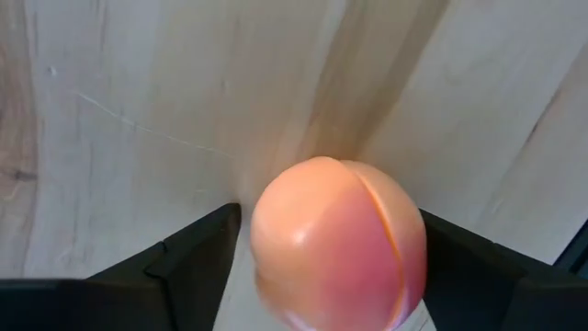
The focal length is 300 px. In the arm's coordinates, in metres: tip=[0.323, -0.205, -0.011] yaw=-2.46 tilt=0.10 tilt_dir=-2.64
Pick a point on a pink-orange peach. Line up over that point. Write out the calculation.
Pink-orange peach: at (340, 244)
Spot straight below the gripper: (323, 219)
Error right in the picture ≈ -0.002 m
Error up in the picture ≈ 0.013 m (as if seen from straight overhead; perspective puts the point's pixel below the landing spot)
Picture right, in the arm's axes = (cos(yaw), sin(yaw)) = (cos(-2.46), sin(-2.46)) = (-0.777, -0.630)
Picture up, in the arm's axes = (-sin(yaw), cos(yaw)) = (0.630, -0.777)
Move = error right · picture right + error up · picture up = -0.002 · (-0.777, -0.630) + 0.013 · (0.630, -0.777) = (0.010, -0.009) m
New position = tip + move = (0.323, -0.205) + (0.010, -0.009) = (0.333, -0.214) m
Distance to move = √(0.010² + (-0.009)²) = 0.013 m
Lined up before the move (within 0.02 m)? 0.013 < 0.02, so yes
